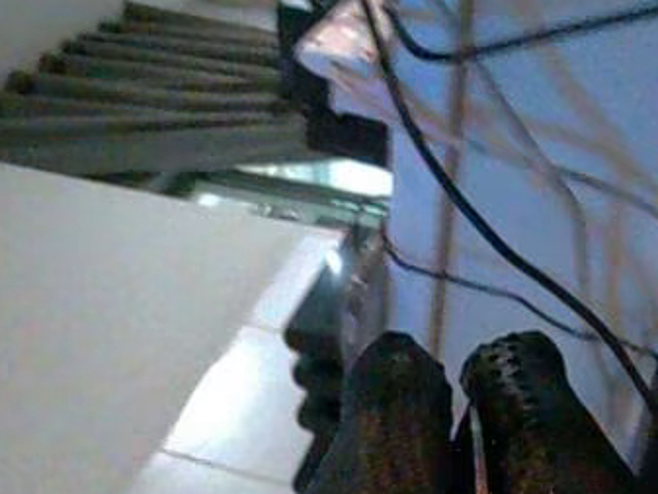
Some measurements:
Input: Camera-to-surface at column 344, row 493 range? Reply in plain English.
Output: Relative to the camera, the surface at column 344, row 493 sits at a depth of 6.8 cm.
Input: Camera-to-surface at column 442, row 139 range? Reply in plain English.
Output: Relative to the camera, the surface at column 442, row 139 sits at a depth of 45.7 cm.
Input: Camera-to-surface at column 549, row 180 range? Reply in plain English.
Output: Relative to the camera, the surface at column 549, row 180 sits at a depth of 44.8 cm.
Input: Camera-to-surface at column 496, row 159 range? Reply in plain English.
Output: Relative to the camera, the surface at column 496, row 159 sits at a depth of 45.1 cm.
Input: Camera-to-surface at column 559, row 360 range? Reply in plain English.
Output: Relative to the camera, the surface at column 559, row 360 sits at a depth of 9.0 cm.
